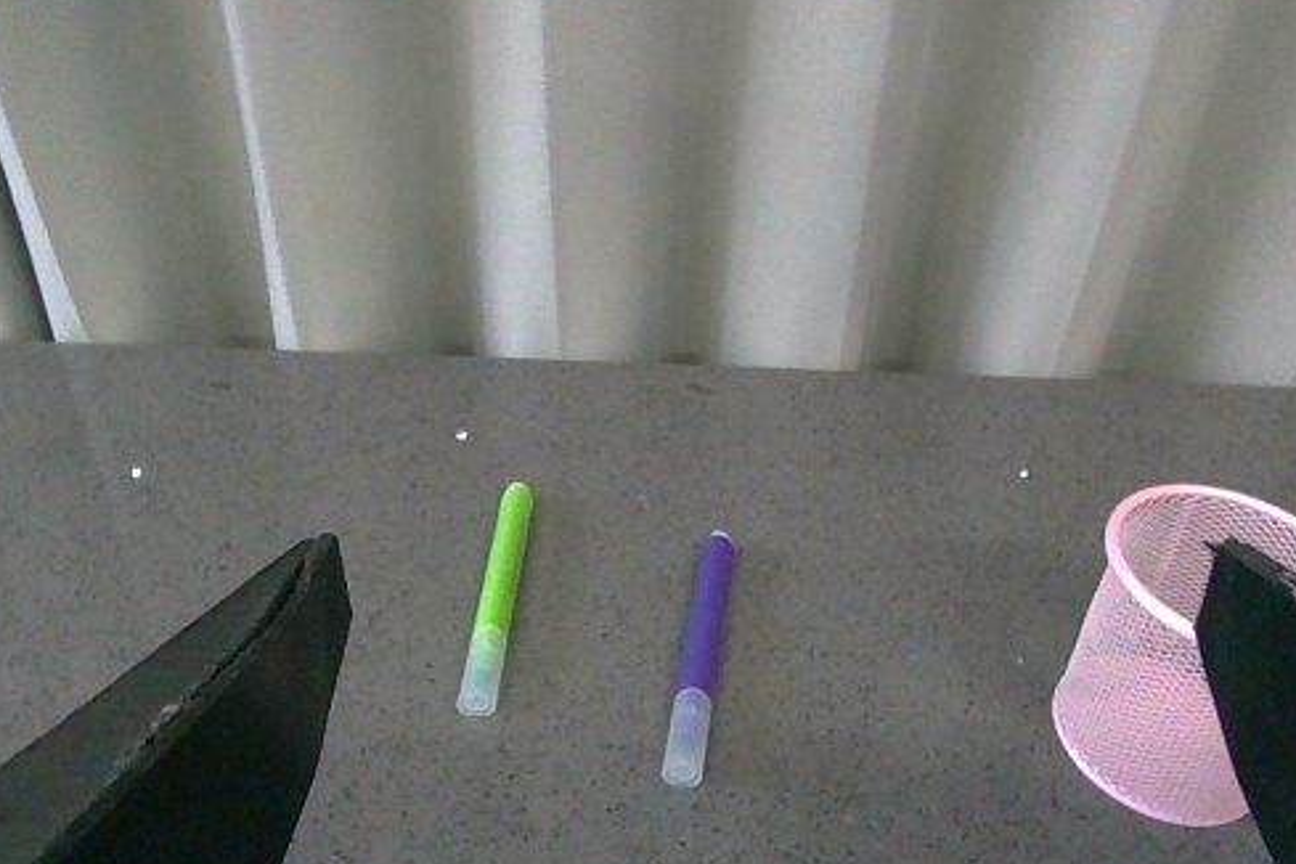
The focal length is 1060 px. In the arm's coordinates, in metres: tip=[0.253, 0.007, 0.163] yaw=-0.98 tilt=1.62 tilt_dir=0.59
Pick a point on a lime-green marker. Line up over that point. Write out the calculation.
Lime-green marker: pixel (494, 597)
Where the gripper would land: below the picture
Gap right in the picture ≈ -0.077 m
Gap up in the picture ≈ 0.288 m
Picture right, in the arm's axes = (cos(yaw), sin(yaw)) = (cos(-0.98), sin(-0.98)) = (0.557, -0.830)
Picture up, in the arm's axes = (-sin(yaw), cos(yaw)) = (0.830, 0.557)
Move = gap right × picture right + gap up × picture up = -0.077 × (0.557, -0.830) + 0.288 × (0.830, 0.557) = (0.196, 0.224) m
Target = tip + move = (0.253, 0.007) + (0.196, 0.224) = (0.449, 0.231) m
Distance to move = √(0.196² + 0.224²) = 0.298 m
Already lined up (within 0.02 m)? 0.298 ≥ 0.02, so no
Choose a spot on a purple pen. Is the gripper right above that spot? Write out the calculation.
Purple pen: pixel (698, 655)
Where the gripper would land: below the picture
Gap right in the picture ≈ 0.013 m
Gap up in the picture ≈ 0.262 m
Picture right, in the arm's axes = (cos(yaw), sin(yaw)) = (cos(-0.98), sin(-0.98)) = (0.557, -0.830)
Picture up, in the arm's axes = (-sin(yaw), cos(yaw)) = (0.830, 0.557)
Move = gap right × picture right + gap up × picture up = 0.013 × (0.557, -0.830) + 0.262 × (0.830, 0.557) = (0.225, 0.135) m
Target = tip + move = (0.253, 0.007) + (0.225, 0.135) = (0.478, 0.142) m
Distance to move = √(0.225² + 0.135²) = 0.262 m
Lined up (within 0.02 m)? 0.262 ≥ 0.02, so no
